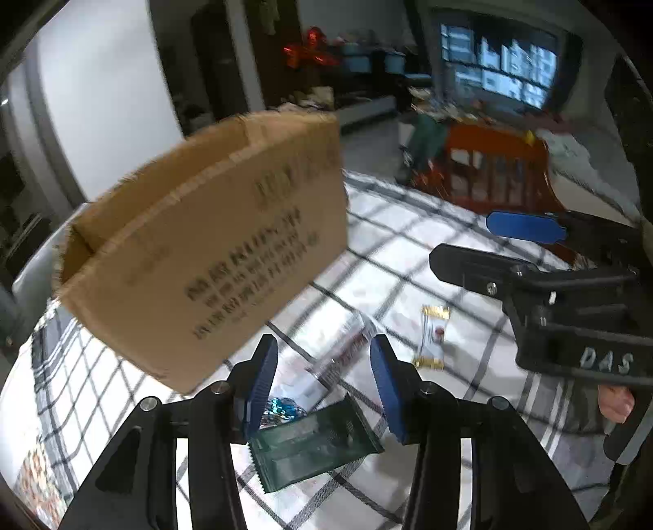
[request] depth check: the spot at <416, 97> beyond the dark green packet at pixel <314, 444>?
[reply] yes
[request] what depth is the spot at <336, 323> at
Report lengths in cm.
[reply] Its depth is about 22.7 cm.
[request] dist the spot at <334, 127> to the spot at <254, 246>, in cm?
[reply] It comes to 11.2 cm.
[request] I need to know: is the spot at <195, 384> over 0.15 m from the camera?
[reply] yes
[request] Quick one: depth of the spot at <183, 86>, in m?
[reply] Around 2.191 m.
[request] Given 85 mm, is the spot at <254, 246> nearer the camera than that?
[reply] no
